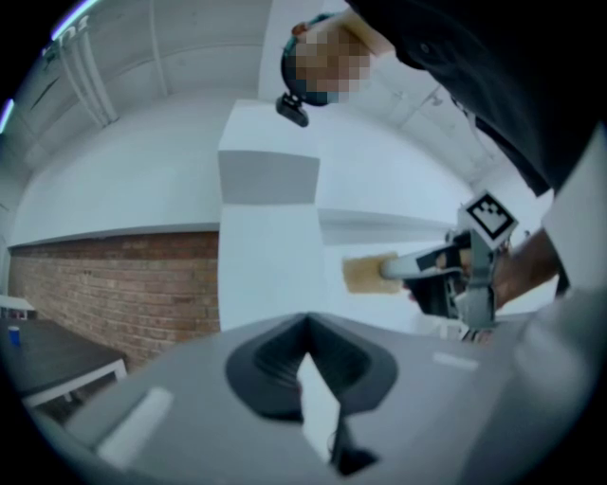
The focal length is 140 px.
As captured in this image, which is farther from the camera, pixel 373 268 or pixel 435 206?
pixel 435 206

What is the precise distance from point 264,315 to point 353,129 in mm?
1498

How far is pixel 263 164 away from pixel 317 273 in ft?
1.519

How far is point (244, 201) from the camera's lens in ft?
1.797

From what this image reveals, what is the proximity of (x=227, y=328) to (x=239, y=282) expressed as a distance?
0.559 feet

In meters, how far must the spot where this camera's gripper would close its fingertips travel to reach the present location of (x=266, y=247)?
0.448

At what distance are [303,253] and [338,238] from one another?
1.092 ft

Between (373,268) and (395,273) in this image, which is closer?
(395,273)

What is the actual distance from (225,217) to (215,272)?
0.289 m

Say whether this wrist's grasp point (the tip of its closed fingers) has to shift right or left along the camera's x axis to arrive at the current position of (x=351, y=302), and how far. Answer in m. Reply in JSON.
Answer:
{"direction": "right", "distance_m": 0.251}

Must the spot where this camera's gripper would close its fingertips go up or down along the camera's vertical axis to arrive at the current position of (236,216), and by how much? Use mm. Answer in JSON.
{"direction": "up", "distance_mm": 155}

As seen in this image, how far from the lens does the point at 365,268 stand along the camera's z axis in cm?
19.7

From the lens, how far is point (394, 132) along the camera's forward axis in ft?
4.505

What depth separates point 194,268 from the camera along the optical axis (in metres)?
0.594

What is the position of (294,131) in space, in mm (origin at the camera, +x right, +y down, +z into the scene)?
(-42, -498, 546)

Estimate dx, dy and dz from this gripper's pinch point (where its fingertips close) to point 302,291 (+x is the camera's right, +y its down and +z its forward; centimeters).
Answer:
(-1.4, 13.2, 41.0)

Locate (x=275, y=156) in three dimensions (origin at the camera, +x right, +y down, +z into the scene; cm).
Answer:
(-10.3, -31.2, 47.3)

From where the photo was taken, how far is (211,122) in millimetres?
689

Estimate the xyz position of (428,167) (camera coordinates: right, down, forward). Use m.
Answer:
(1.594, -0.962, 1.364)

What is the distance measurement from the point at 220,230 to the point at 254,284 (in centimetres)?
24.5

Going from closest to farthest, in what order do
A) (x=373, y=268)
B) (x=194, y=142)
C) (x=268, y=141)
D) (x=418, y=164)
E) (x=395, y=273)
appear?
(x=395, y=273)
(x=373, y=268)
(x=268, y=141)
(x=194, y=142)
(x=418, y=164)

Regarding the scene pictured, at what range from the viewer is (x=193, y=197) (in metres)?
0.542

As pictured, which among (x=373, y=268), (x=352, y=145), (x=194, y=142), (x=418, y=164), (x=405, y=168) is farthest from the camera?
(x=418, y=164)

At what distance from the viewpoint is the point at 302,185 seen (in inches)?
22.26

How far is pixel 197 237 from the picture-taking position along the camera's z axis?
629 mm

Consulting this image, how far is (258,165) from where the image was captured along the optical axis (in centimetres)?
47.6

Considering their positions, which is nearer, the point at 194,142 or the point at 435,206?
the point at 194,142
